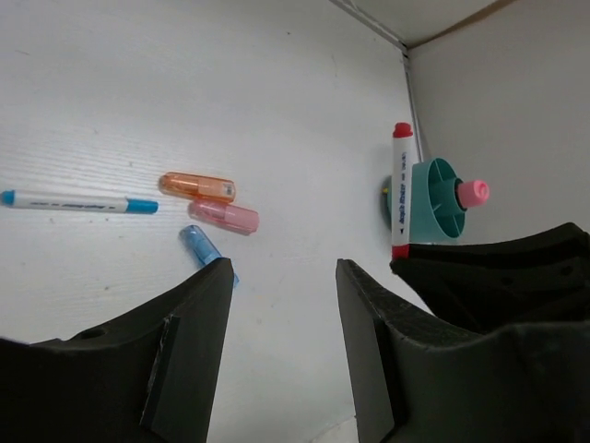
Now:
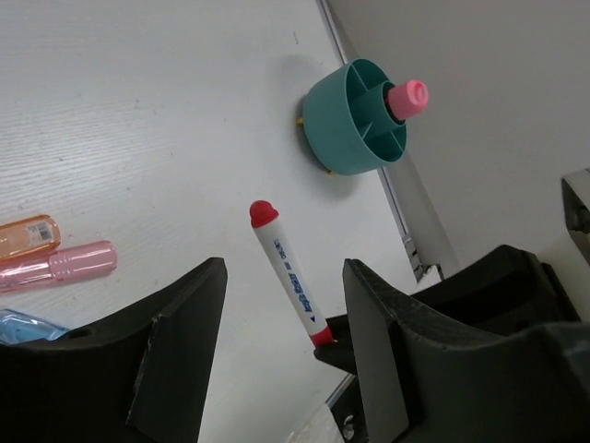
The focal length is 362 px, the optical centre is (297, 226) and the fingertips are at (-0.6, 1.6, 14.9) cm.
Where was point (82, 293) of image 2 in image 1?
[231, 239]
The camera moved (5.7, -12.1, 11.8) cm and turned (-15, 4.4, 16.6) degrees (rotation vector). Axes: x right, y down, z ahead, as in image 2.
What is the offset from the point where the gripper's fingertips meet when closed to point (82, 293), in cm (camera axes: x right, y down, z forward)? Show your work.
Same point in image 1: (231, 239)
Lens distortion: small
Corrected for the turn = (231, 239) rotated by (15, -4.4, -16.6) degrees = (193, 167)
Shift in y = 167 − 293 = -126 px
Pixels from centre = 167 − 226 = -59 px
Depth = (focal length × move down − pixels from centre × move ahead) ÷ shift = (362 × (-12.1) − (-59) × 11.8) ÷ (-126) = (-4380.2 − (-696.2)) ÷ (-126) = -3684 ÷ (-126) = 29.2 cm
Right of the camera ≈ -17.6 cm
Down from the camera ≈ 5.5 cm
From the fingertips = (right, down, depth) − fingertips = (-17.6, 5.5, 29.2) − (-0.6, 1.6, 14.9) = (-17.0, 3.9, 14.3) cm
If I closed now, would that point be between the fingertips? no
